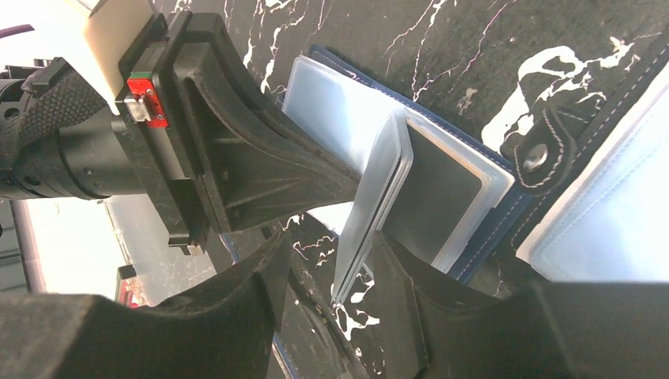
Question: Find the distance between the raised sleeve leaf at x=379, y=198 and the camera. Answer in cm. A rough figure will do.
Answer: 16 centimetres

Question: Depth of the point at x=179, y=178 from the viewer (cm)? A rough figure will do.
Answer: 15 centimetres

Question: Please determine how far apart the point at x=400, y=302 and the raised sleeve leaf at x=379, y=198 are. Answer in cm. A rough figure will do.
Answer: 9 centimetres

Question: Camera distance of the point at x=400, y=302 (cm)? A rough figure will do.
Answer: 8 centimetres

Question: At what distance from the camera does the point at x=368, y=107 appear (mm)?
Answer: 194 millimetres

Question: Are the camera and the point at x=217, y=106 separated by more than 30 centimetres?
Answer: No

